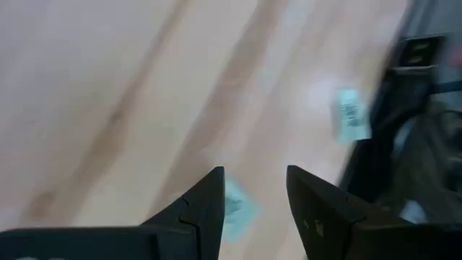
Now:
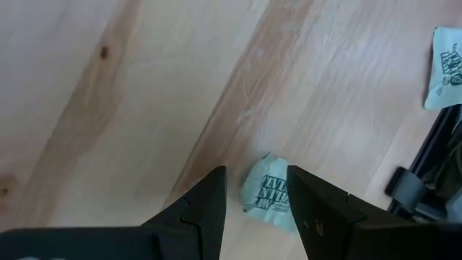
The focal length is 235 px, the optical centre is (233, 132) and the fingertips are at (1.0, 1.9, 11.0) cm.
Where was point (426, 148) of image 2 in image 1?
[351, 171]
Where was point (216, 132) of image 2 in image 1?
[184, 162]
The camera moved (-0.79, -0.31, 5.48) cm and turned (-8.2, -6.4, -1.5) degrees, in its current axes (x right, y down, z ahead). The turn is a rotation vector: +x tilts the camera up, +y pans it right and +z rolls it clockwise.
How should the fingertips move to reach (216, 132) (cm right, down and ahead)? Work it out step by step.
Same point in image 1: (184, 162)
Lens distortion: small
Without the rotation = (184, 162) rotated by (8.2, 6.4, 1.5) degrees = (211, 127)
Shift in x = 211 - 216 = -5 px, too small to triangulate
Estimated depth: about 10.5 cm
Right of the camera = (x - centre x) * depth / focal length = (216 - 233) * 10.5 / 235 = -0.8 cm
Down from the camera = (y - centre y) * depth / focal length = (132 - 132) * 10.5 / 235 = 0.0 cm
Offset = (right, down, depth) - fingertips = (-0.8, 0.0, 10.5) - (1.0, 1.9, 11.0) = (-1.8, -1.9, -0.5) cm
Would closing now pinch that exact spot? no
